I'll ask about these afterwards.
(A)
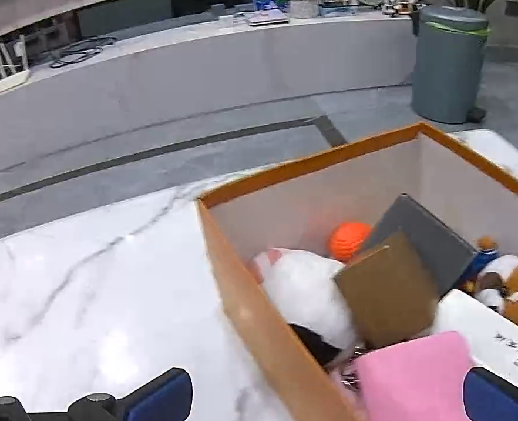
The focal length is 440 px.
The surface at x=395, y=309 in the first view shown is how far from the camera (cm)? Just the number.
27
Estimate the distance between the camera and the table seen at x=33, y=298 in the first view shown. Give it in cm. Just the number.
38
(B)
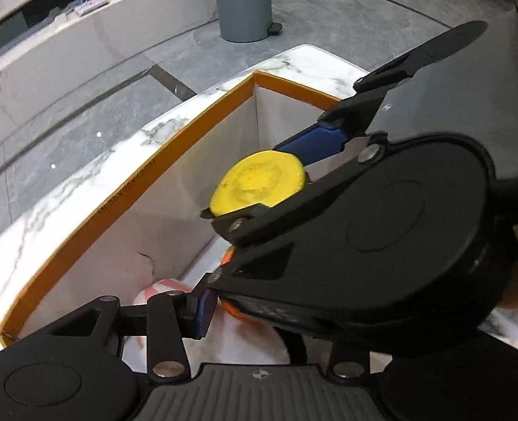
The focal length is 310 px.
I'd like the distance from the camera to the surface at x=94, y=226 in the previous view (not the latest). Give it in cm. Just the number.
46
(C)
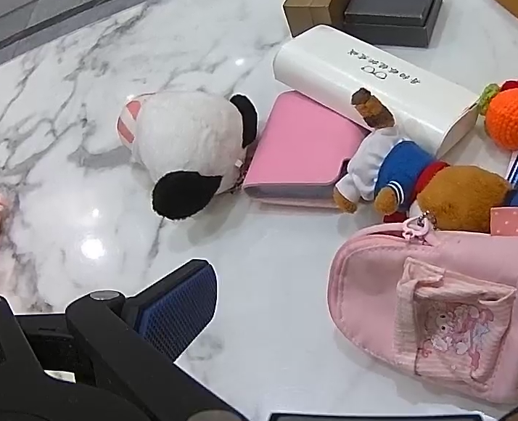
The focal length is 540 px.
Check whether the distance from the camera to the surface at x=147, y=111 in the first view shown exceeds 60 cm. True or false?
true
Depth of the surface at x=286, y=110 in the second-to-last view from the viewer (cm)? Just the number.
18
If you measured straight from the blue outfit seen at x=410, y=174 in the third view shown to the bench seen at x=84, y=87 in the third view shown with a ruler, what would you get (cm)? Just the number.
36
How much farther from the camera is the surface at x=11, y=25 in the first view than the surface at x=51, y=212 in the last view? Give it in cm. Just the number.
92
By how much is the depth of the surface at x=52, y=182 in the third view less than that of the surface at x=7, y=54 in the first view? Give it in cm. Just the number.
92
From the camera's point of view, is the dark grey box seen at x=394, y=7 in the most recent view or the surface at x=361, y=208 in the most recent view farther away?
dark grey box seen at x=394, y=7 in the most recent view
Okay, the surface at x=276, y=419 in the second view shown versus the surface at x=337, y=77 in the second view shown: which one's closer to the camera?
surface at x=276, y=419 in the second view shown
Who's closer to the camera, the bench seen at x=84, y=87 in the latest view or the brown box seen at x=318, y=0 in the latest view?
brown box
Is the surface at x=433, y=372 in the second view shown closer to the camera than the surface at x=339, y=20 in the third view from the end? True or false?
true
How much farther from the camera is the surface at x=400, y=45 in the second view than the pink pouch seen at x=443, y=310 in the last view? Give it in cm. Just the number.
77
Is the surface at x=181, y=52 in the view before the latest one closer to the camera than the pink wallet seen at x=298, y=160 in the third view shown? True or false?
false
